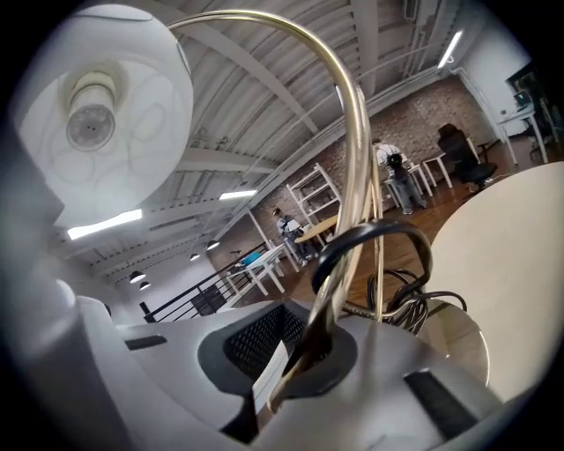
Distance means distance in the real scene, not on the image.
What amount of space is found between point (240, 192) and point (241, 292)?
283.5 cm

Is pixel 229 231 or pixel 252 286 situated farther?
pixel 229 231

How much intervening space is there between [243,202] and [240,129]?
9.865ft

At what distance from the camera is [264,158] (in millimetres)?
3430

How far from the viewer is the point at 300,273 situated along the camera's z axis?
2896 mm

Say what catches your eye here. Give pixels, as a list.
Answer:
- black cord [374, 233]
- shade [159, 97]

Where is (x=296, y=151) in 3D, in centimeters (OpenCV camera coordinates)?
(34.1, -202.7, 323.1)

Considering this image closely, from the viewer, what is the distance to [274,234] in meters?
5.106

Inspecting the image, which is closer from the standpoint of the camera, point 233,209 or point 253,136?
point 253,136

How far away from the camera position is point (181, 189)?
2.538 m

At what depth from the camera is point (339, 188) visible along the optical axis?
3.560 metres

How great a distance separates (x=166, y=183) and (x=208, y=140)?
1220 millimetres

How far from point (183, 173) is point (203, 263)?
4.953 m

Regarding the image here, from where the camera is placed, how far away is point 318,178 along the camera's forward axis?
3.715m

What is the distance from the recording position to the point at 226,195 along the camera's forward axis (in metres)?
2.978

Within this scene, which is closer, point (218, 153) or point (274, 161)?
point (218, 153)

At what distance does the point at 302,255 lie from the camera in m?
3.342

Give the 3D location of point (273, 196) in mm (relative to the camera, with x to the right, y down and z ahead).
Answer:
(-355, -1120, 4635)
